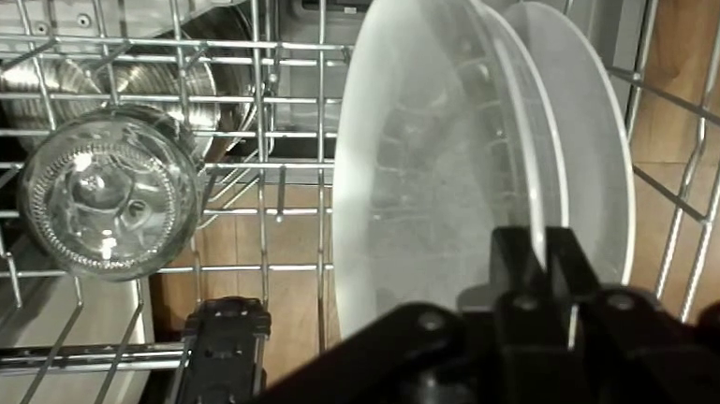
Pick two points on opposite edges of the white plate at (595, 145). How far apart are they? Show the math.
True span: about 14.4 cm
Opposite edges: (543, 4), (629, 275)
Apparent span = sqrt((629 - 543)^2 + (275 - 4)^2) = 284 px
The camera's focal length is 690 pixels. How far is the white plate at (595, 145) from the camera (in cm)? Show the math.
Distance = focal length * true span / apparent span = 690 * 14.4 / 284 = 35.0 cm
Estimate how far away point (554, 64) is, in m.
0.346
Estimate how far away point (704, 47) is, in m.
1.103
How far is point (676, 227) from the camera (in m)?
0.402
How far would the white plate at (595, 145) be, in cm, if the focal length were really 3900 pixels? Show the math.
Distance = focal length * true span / apparent span = 3900 * 14.4 / 284 = 197.7 cm
